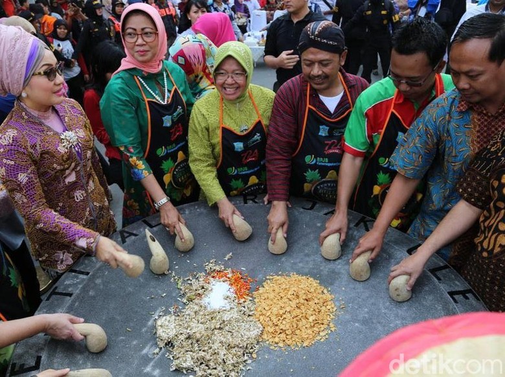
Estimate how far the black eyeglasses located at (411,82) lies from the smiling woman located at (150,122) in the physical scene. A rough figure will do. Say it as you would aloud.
Ninety-six centimetres.
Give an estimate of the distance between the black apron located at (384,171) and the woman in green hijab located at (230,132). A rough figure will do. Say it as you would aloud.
Fifty-nine centimetres.
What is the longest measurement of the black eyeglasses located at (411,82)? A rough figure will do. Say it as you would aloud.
Fourteen centimetres.
